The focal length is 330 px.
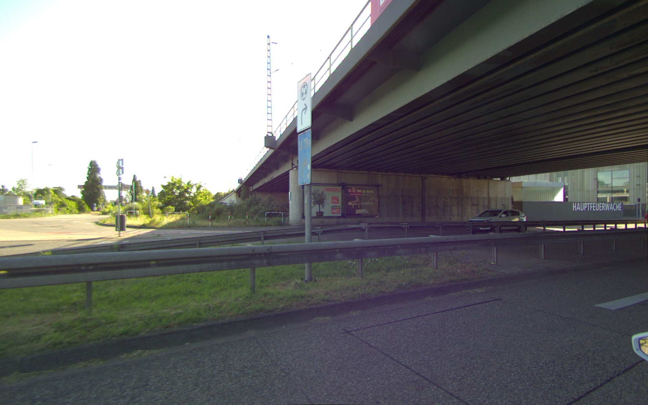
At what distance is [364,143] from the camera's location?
19.8 metres

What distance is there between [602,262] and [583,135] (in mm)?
11481

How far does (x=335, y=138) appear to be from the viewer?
63.5ft

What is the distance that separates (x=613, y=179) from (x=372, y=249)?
81981 millimetres

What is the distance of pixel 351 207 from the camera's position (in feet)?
98.4

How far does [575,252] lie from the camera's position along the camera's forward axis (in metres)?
9.80

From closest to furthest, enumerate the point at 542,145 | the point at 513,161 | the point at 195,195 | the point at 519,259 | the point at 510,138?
1. the point at 519,259
2. the point at 510,138
3. the point at 542,145
4. the point at 513,161
5. the point at 195,195

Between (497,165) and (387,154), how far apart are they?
1487cm

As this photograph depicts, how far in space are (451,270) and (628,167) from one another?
73.9 m

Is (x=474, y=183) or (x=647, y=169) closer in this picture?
(x=474, y=183)

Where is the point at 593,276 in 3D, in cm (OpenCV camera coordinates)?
(587, 151, 730)

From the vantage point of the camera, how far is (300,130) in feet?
19.4

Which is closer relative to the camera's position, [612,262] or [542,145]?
[612,262]

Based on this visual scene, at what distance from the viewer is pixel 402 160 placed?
28006 mm

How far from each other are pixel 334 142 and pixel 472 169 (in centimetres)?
2183

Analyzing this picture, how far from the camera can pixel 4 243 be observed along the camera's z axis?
1167cm

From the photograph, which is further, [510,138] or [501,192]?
[501,192]

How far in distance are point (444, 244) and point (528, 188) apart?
1685 inches

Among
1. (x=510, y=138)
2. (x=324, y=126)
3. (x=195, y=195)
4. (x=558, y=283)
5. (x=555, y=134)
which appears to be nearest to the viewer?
(x=324, y=126)

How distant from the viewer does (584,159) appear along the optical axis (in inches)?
1068

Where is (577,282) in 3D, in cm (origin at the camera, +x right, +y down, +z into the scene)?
(500, 149, 662)

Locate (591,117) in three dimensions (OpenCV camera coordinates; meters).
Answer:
(11.08, -3.49, 13.89)

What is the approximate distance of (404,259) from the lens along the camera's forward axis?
8.18 meters
